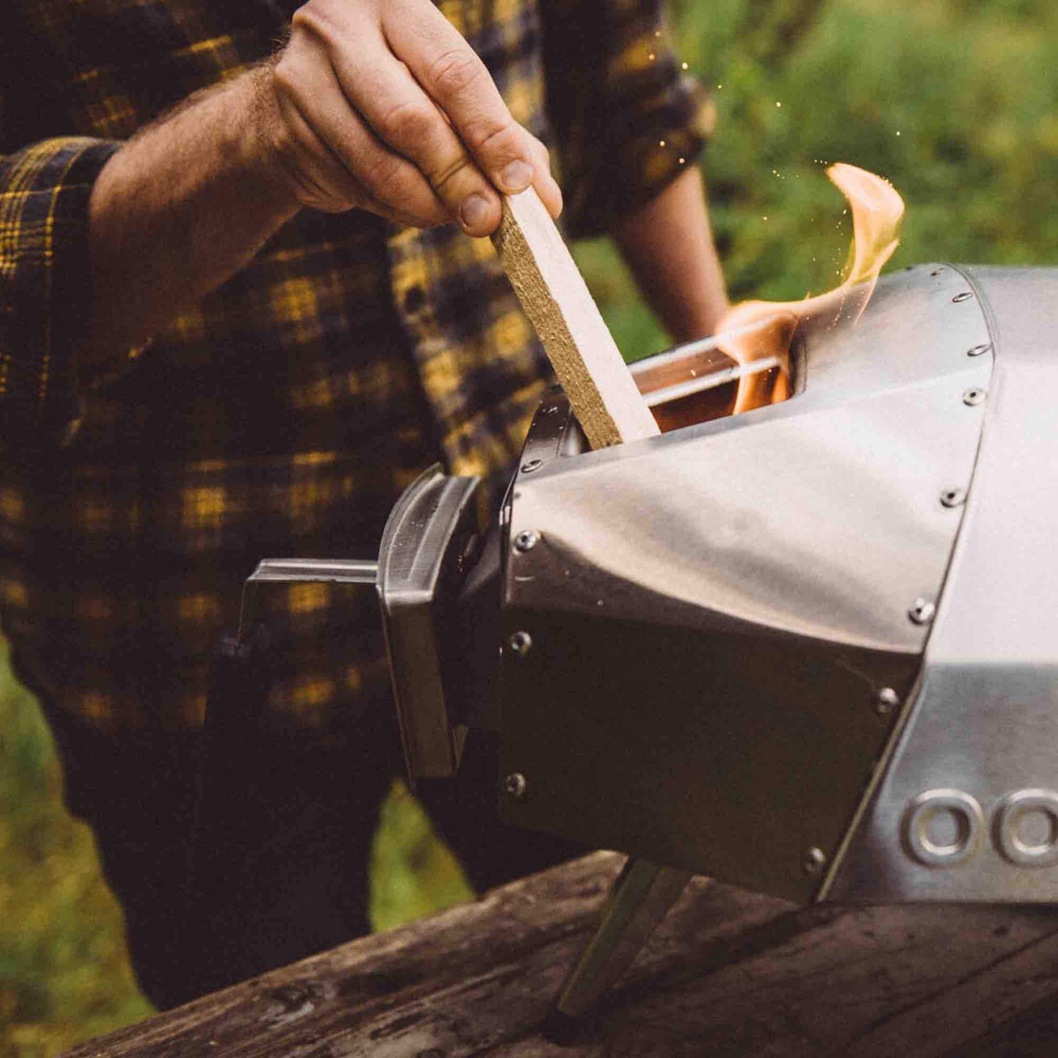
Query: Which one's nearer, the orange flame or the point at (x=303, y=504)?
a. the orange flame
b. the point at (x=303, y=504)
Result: a
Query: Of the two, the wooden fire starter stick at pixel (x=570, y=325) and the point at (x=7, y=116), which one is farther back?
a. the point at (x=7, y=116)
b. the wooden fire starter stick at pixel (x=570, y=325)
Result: a
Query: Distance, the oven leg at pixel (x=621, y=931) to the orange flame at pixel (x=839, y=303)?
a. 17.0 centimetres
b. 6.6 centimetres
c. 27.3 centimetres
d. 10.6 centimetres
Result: c
